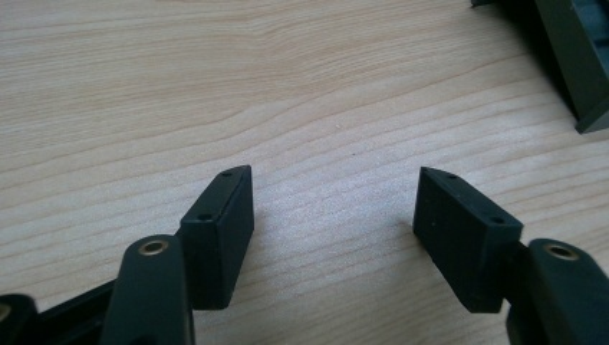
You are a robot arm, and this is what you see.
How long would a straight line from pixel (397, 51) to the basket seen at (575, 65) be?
About 7.3 centimeters.
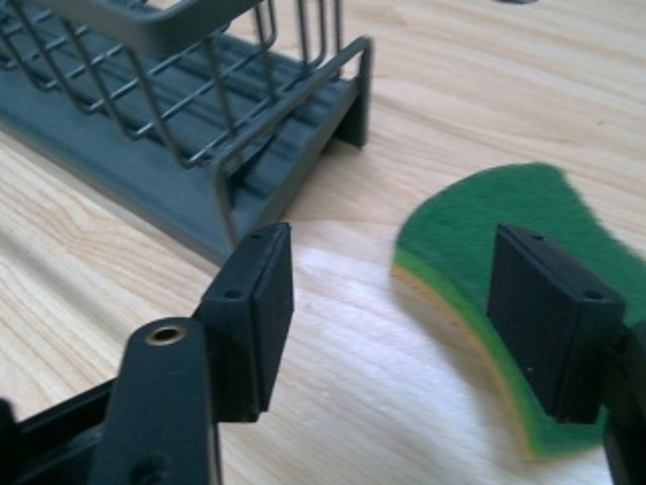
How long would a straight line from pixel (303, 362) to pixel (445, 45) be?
About 22.4 centimeters.
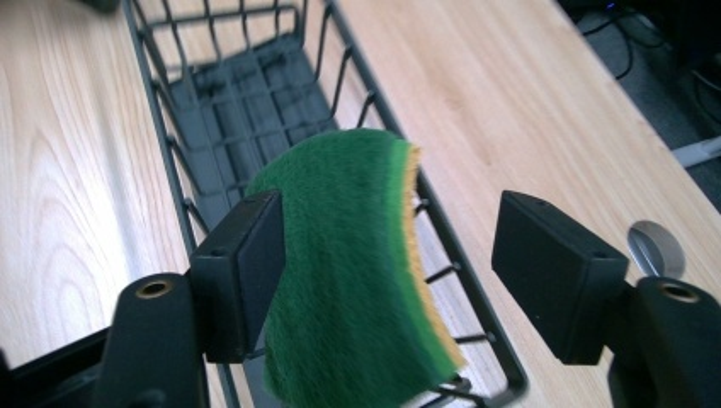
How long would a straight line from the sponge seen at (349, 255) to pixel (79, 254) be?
About 17.7 centimeters.
